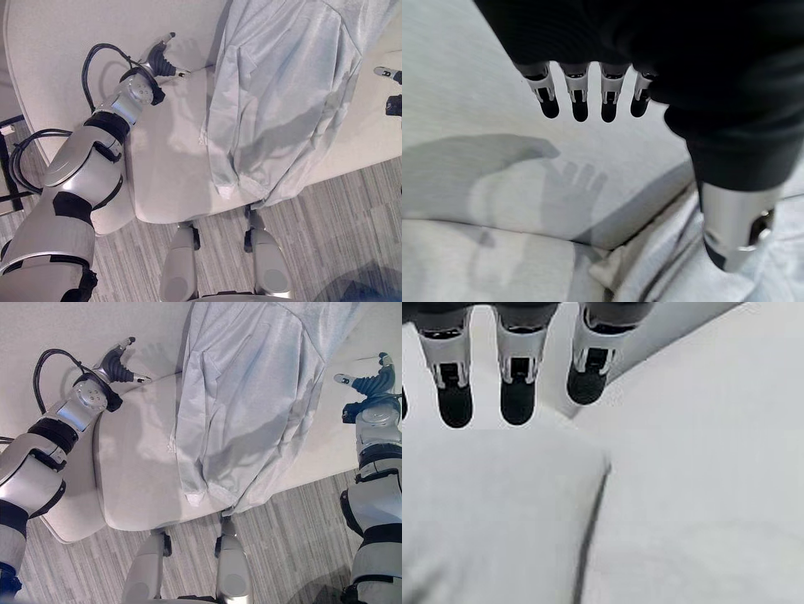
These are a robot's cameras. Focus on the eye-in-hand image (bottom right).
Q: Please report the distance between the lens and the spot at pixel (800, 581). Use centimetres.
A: about 35.7 centimetres
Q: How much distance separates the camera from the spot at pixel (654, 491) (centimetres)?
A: about 48.5 centimetres
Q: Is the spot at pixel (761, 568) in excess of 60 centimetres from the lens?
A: no
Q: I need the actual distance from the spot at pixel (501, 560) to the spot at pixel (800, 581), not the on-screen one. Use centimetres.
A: about 20.4 centimetres
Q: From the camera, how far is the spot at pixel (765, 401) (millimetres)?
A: about 520 millimetres
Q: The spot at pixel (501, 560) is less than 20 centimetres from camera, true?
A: no
